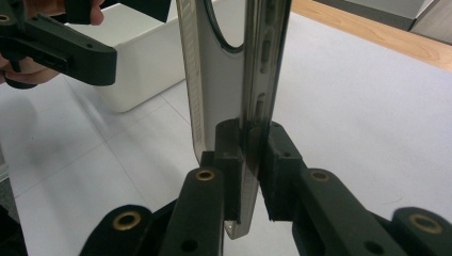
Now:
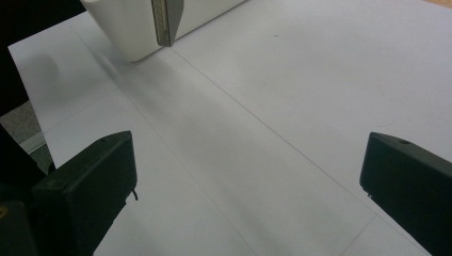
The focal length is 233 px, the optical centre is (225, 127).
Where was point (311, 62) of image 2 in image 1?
[310, 122]
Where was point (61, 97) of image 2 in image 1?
[39, 152]
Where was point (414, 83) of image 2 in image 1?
[416, 153]
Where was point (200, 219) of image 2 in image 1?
out of view
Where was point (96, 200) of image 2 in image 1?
on the gripper
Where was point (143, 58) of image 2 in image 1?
[133, 108]
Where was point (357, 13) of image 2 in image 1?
[353, 68]
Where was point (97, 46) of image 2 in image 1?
[84, 91]
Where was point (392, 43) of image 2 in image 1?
[391, 104]
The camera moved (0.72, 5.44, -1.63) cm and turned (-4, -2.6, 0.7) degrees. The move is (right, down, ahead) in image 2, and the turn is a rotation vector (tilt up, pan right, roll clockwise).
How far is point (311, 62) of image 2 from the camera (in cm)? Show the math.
In image 1: (310, 122)
Lens distortion: small
Corrected for the turn = (310, 122) rotated by (4, 2.6, -0.7) degrees = (322, 104)
Parallax in y = 104 − 62 = 42 px
Pixels from centre = 104 − 127 = -23 px
Depth = (focal length × move down − pixels from centre × move ahead) / parallax = (233 × 5.44 − (-23) × (-1.63)) / 42 = (1267.52 − 37.49) / 42 = 1230.03 / 42 = 29.3 cm
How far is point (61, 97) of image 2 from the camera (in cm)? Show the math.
In image 1: (39, 152)
Lens distortion: small
Corrected for the turn = (39, 152) rotated by (4, 2.6, -0.7) degrees = (57, 137)
Parallax in y = 137 − 97 = 40 px
Pixels from centre = 137 − 127 = 10 px
Depth = (focal length × move down − pixels from centre × move ahead) / parallax = (233 × 5.44 − 10 × (-1.63)) / 40 = (1267.52 − (-16.3)) / 40 = 1283.82 / 40 = 32.1 cm
